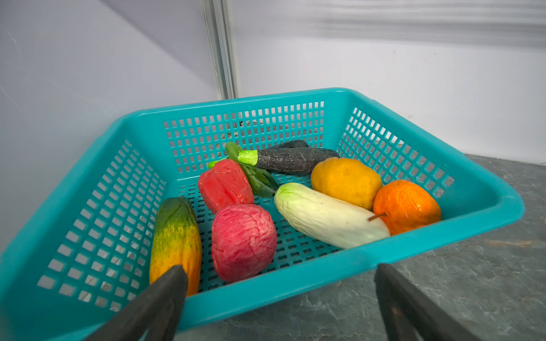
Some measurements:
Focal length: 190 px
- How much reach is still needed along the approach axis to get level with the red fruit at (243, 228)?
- Approx. 0.073 metres.
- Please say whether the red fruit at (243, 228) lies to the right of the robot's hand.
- Nope.
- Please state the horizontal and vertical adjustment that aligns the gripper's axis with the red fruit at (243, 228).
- Left: 0.028 metres, then down: 0.037 metres.
